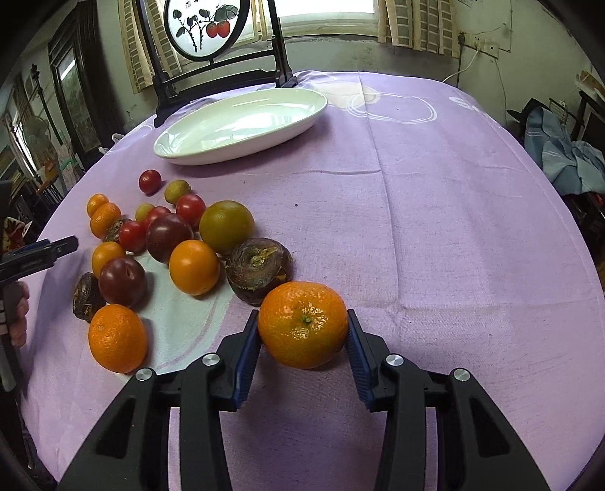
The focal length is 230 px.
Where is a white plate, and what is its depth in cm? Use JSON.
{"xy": [248, 123], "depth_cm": 30.3}
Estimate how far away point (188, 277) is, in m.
0.129
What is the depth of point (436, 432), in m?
0.078
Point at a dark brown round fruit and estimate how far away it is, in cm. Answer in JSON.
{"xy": [166, 230], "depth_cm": 14.6}
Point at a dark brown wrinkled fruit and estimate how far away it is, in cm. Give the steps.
Pixel: (259, 264)
Opposite edges: (232, 289), (284, 246)
Apparent size = √((284 - 232)² + (289 - 246)²) = 67 px
Physical size ≈ 3.9 cm
Depth = focal length · physical size / apparent size = 230 · 3.9 / 67 = 13.4 cm
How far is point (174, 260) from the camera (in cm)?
13.3
